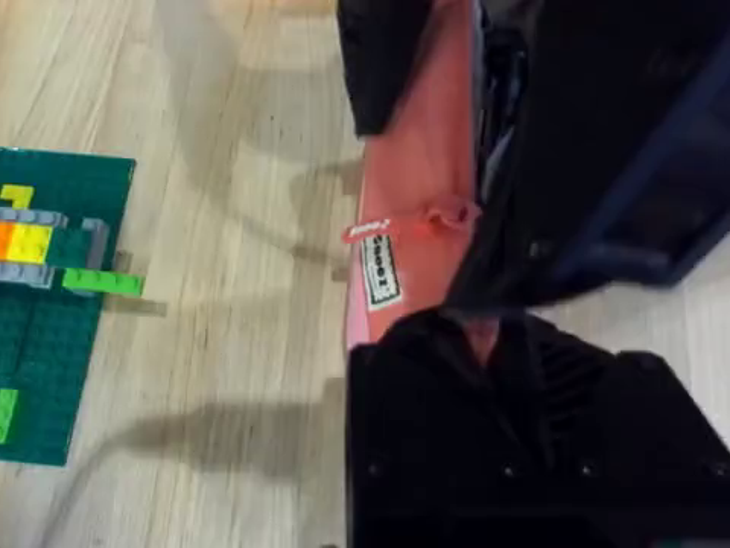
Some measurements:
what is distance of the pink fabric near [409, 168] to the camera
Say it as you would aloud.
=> Nine inches
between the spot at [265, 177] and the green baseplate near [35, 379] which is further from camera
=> The spot at [265, 177]
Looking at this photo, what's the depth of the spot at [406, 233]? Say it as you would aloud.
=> Eight inches
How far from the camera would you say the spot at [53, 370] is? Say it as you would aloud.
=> Ten inches
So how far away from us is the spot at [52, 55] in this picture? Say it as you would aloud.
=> Thirteen inches
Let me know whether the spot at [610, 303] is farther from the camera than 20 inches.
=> No
